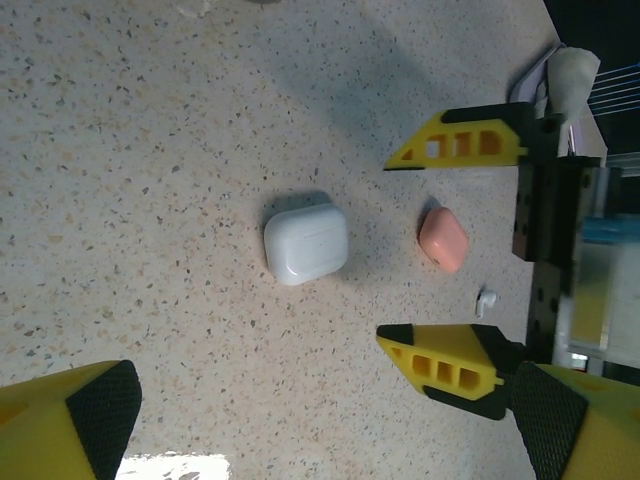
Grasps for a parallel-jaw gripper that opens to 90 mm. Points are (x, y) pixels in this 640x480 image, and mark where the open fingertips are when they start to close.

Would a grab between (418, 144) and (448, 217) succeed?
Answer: No

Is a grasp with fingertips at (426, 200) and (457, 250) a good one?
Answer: Yes

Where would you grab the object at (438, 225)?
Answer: [[418, 210], [449, 274]]

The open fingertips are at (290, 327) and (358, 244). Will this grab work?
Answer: No

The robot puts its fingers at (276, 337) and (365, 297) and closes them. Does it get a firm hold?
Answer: No

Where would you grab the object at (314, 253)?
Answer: [[294, 189], [307, 293]]

